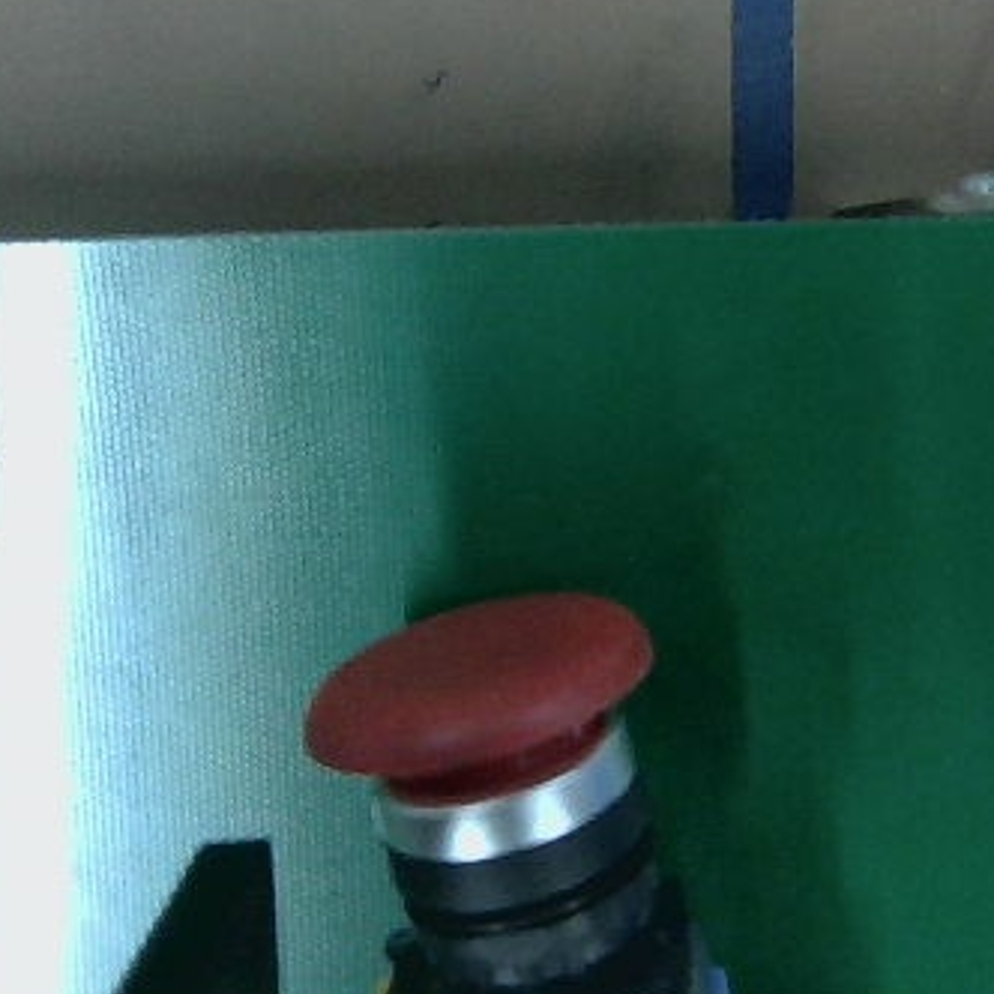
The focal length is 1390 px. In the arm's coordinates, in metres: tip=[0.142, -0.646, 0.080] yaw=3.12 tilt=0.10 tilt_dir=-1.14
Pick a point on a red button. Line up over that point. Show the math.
Red button: pixel (492, 696)
Going straight down, the gripper lands at: (686, 821)
Error right in the image ≈ -0.021 m
Error up in the image ≈ 0.023 m
Image right, in the arm's axes = (cos(yaw), sin(yaw)) = (cos(3.12), sin(3.12)) = (-1.000, 0.022)
Image up, in the arm's axes = (-sin(yaw), cos(yaw)) = (-0.022, -1.000)
Move = error right × image right + error up × image up = -0.021 × (-1.000, 0.022) + 0.023 × (-0.022, -1.000) = (0.020, -0.023) m
New position = tip + move = (0.142, -0.646) + (0.020, -0.023) = (0.162, -0.669) m
Distance to move = √(0.020² + (-0.023)²) = 0.030 m
Lined up before the move (within 0.02 m)? 0.030 ≥ 0.02, so no
